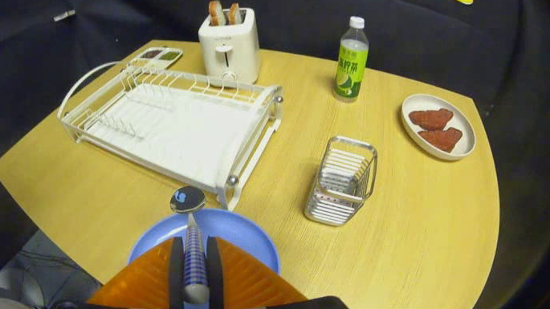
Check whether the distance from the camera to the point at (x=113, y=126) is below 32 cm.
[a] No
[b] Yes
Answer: [a] No
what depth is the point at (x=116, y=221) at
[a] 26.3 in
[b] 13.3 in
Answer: [b] 13.3 in
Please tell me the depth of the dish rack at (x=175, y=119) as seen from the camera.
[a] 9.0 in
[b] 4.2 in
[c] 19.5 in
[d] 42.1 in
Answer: [c] 19.5 in
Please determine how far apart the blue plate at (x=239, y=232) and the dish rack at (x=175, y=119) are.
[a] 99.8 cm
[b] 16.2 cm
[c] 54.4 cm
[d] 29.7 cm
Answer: [d] 29.7 cm
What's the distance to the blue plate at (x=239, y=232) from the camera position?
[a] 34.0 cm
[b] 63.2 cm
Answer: [a] 34.0 cm
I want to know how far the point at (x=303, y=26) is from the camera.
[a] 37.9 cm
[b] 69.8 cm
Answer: [b] 69.8 cm
